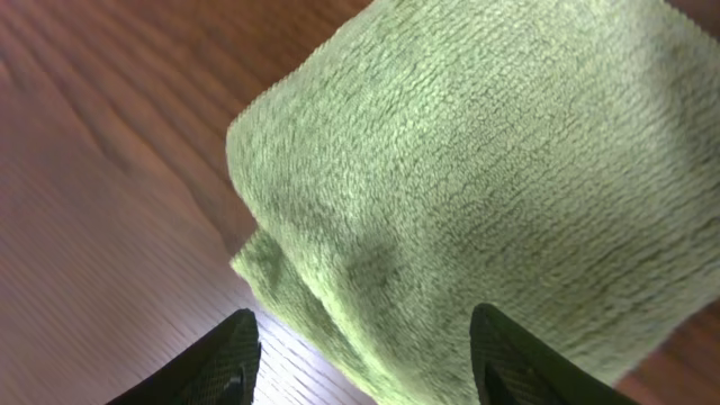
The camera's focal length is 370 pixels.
Input: How far to go forward till I'm level with the green cloth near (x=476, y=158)? A rough figure will do.
Output: around 0.05m
Input: From the wrist camera's point of view, how high or low is the green cloth relative to the gripper's aim? A rough figure will do.
Output: 0.03m up
Input: distance left right from fingers to the green cloth? A rough figure will do.
Output: 0.04m right
